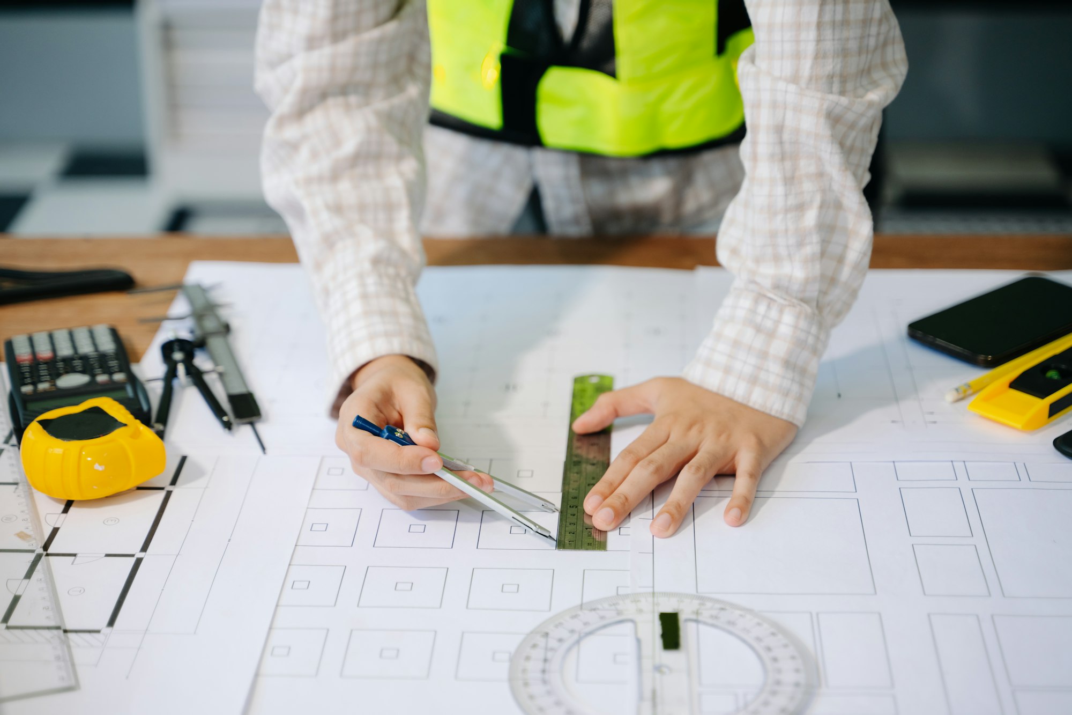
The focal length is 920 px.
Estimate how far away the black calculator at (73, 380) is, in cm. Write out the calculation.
Endpoints: (9, 407), (147, 391)
Real size ≈ 13.3 cm
Size in pixels = √((147 - 9)² + (407 - 391)²) = 139 px
Distance = focal length × real size / size in pixels = 920 × 13.3 / 139 = 88.0 cm
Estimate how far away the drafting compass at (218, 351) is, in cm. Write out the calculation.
Endpoints: (183, 285), (265, 452)
Real size ≈ 19.2 cm
Size in pixels = √((265 - 183)² + (452 - 285)²) = 186 px
Distance = focal length × real size / size in pixels = 920 × 19.2 / 186 = 95.0 cm
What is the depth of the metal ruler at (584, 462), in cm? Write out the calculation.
Endpoints: (588, 374), (580, 549)
Real size ≈ 15.0 cm
Size in pixels = √((588 - 580)² + (549 - 374)²) = 175 px
Distance = focal length × real size / size in pixels = 920 × 15.0 / 175 = 78.9 cm
